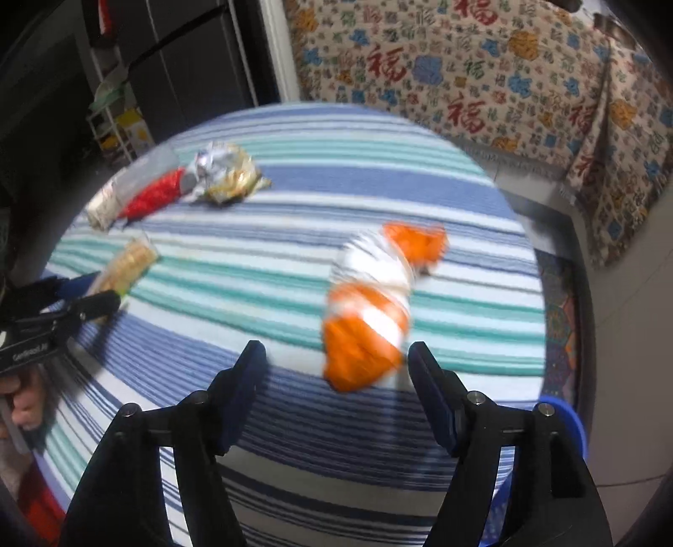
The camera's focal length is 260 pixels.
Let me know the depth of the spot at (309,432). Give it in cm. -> Approx. 11.2 centimeters
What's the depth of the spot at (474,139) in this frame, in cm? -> Approx. 61.2 centimeters
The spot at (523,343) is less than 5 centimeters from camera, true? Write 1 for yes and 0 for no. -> 0
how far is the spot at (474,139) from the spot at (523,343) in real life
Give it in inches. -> Approx. 28.9 inches
